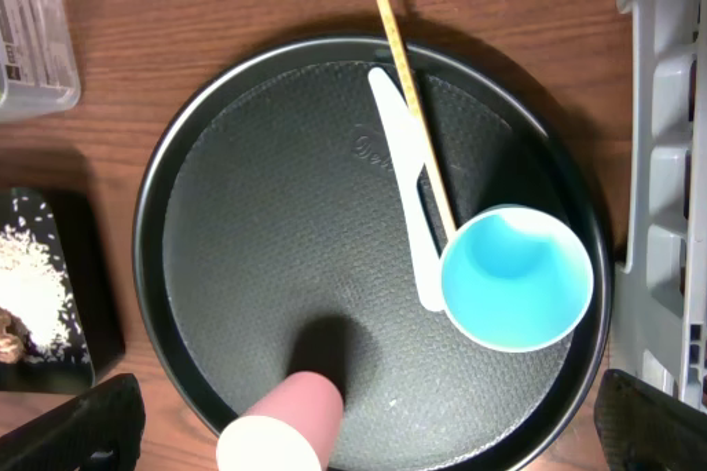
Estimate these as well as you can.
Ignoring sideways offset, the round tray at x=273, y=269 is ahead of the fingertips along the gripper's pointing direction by 24cm.
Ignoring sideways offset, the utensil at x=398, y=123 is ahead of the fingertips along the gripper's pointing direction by 23cm.
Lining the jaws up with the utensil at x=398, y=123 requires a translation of 2cm right and 2cm up.
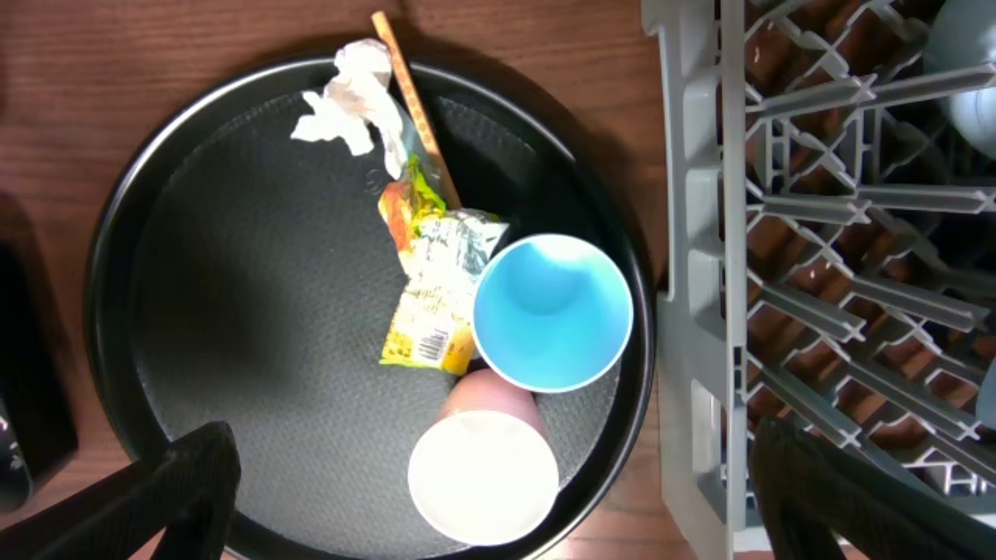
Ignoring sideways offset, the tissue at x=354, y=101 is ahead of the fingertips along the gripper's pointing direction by 21cm.
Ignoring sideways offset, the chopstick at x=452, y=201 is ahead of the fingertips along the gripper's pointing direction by 21cm.
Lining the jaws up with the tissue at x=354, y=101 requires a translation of 8cm left and 4cm up.
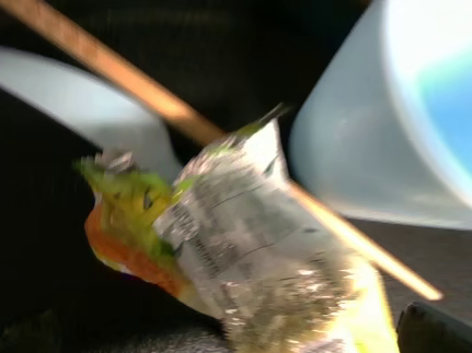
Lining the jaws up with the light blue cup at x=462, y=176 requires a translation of 5cm right and 5cm up.
